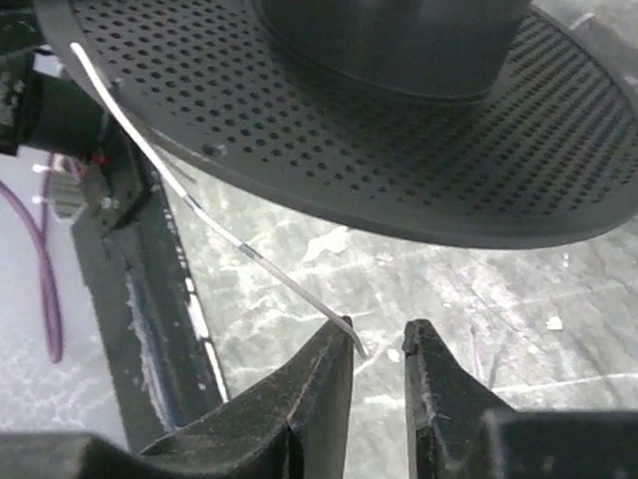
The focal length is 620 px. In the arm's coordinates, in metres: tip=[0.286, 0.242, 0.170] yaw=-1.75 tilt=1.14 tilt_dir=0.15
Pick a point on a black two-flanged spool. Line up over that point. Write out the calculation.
Black two-flanged spool: pixel (363, 84)
Where the gripper would land: (596, 342)
Offset right in the picture ≈ -0.011 m
Offset up in the picture ≈ 0.068 m
Picture right, in the arm's axes = (cos(yaw), sin(yaw)) = (cos(-1.75), sin(-1.75)) = (-0.178, -0.984)
Picture up, in the arm's axes = (-sin(yaw), cos(yaw)) = (0.984, -0.178)
Move = offset right × picture right + offset up × picture up = -0.011 × (-0.178, -0.984) + 0.068 × (0.984, -0.178) = (0.069, -0.001) m
Target = tip + move = (0.286, 0.242) + (0.069, -0.001) = (0.355, 0.241) m
Length of the move = √(0.069² + (-0.001)²) = 0.069 m
Lined up already (within 0.02 m)? 0.069 ≥ 0.02, so no
